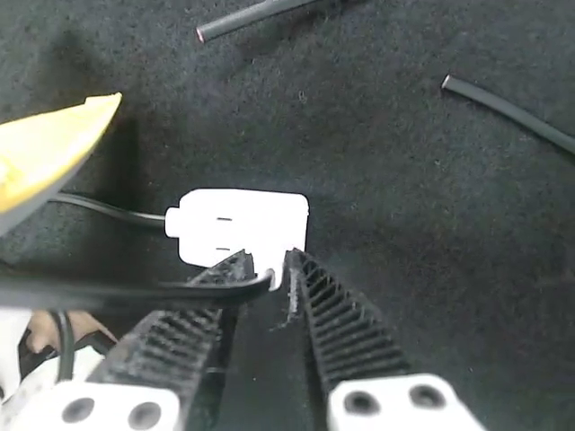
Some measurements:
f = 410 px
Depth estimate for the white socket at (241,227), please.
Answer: 6.0in.
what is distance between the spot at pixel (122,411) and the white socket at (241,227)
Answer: 3.4in.
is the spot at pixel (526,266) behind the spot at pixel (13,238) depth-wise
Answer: Nope.
